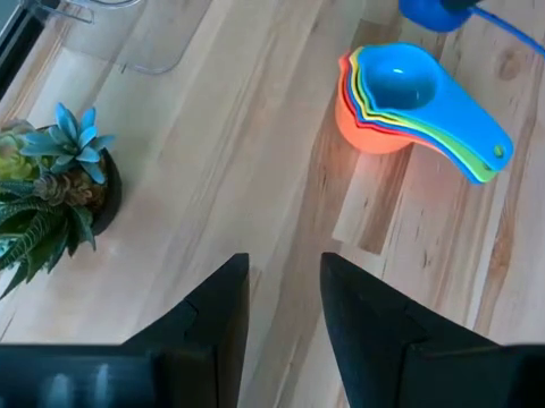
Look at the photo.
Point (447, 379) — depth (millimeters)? 50mm
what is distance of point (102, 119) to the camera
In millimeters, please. 361mm
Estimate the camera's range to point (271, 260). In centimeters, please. 32.3cm
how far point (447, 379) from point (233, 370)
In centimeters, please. 4.2cm
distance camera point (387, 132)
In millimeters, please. 292mm
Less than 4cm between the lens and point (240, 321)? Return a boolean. false
